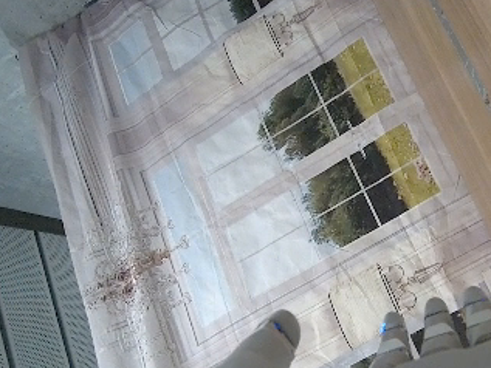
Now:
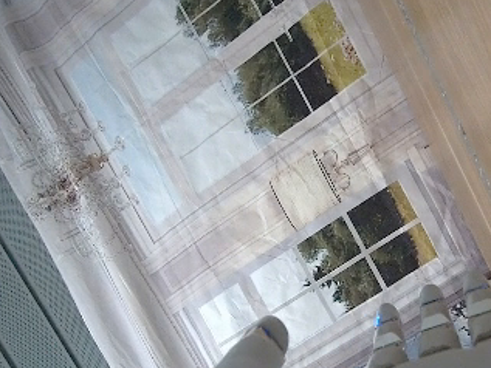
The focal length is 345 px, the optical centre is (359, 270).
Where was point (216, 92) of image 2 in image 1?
[285, 200]
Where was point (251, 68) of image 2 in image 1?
[323, 181]
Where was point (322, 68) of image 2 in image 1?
[394, 185]
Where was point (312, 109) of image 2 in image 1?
[380, 222]
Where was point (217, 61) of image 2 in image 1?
[290, 172]
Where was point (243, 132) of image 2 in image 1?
[307, 240]
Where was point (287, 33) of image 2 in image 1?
[361, 151]
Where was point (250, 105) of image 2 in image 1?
[317, 215]
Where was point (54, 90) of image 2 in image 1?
[136, 189]
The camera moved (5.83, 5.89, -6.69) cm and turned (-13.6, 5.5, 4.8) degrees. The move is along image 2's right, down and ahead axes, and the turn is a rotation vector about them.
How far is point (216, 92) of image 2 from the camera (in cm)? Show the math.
Same point in image 1: (285, 200)
Lens distortion: small, but non-square pixels can throw off triangulation
Estimated depth ≈ 69.0 cm
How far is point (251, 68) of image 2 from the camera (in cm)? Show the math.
Same point in image 1: (323, 181)
Lens distortion: small, but non-square pixels can throw off triangulation
Estimated depth ≈ 67.9 cm
